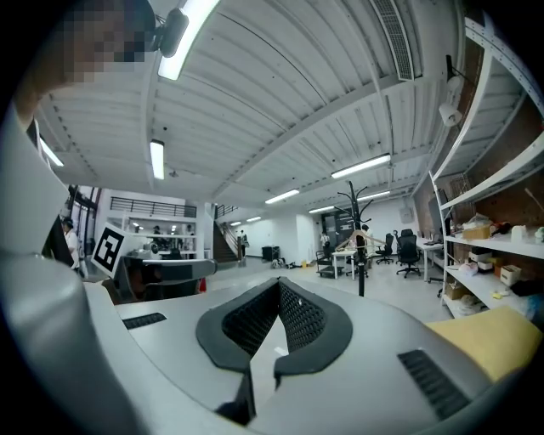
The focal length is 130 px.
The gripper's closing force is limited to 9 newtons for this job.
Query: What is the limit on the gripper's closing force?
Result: The closing force is limited to 9 newtons.
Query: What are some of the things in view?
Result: Gripper, ceiling lights, shelves, boxes, office chairs, coat stand, stairs, people
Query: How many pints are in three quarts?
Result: 6 pints
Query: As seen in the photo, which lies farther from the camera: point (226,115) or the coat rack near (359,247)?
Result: point (226,115)
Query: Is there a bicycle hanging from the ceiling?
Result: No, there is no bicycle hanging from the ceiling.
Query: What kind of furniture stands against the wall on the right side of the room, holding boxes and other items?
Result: White shelves
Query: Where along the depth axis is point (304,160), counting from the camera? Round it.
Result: 8 ft
